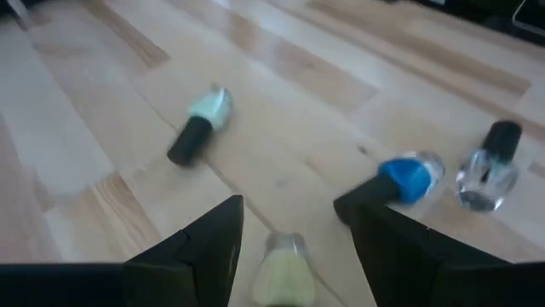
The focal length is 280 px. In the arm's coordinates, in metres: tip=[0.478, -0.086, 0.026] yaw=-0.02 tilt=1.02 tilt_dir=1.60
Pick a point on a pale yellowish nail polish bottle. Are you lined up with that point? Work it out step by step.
Pale yellowish nail polish bottle: at (283, 266)
Going straight down, the gripper lands at: (300, 244)
Gap right in the picture: about -0.008 m
Gap up in the picture: about -0.016 m
Picture right, in the arm's axes = (cos(yaw), sin(yaw)) = (cos(-0.02), sin(-0.02)) = (1.000, -0.020)
Picture up, in the arm's axes = (-sin(yaw), cos(yaw)) = (0.020, 1.000)
Move = gap right * picture right + gap up * picture up = -0.008 * (1.000, -0.020) + (-0.016) * (0.020, 1.000) = (-0.008, -0.016) m
New position = tip + move = (0.478, -0.086) + (-0.008, -0.016) = (0.470, -0.102) m
Distance to move = sqrt((-0.008)^2 + (-0.016)^2) = 0.018 m
Lined up (within 0.02 m)? 0.018 < 0.02, so yes
